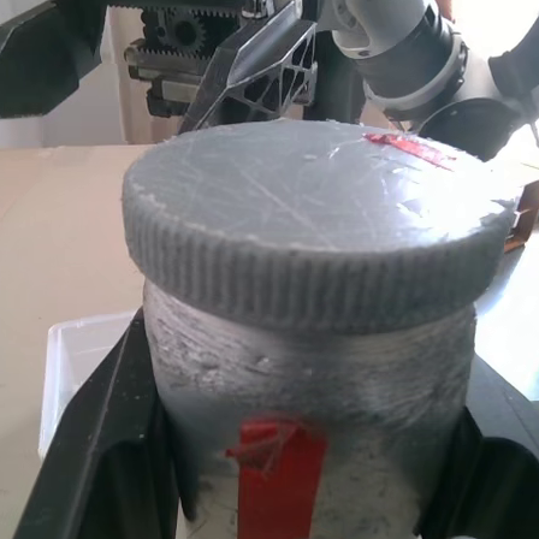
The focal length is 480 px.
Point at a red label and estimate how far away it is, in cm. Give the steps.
Pixel: (276, 474)
Endpoints: (238, 489), (317, 489)
Size in the image = 317 − 238 = 79 px
Actual size ≈ 1.0 cm
Distance = focal length × actual size ÷ size in the image = 480 × 1.0 ÷ 79 = 6.1 cm
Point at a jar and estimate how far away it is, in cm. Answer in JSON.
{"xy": [330, 371], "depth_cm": 5.4}
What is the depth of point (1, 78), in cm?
12.6
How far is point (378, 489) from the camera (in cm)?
6.1
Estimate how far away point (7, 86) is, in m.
0.129
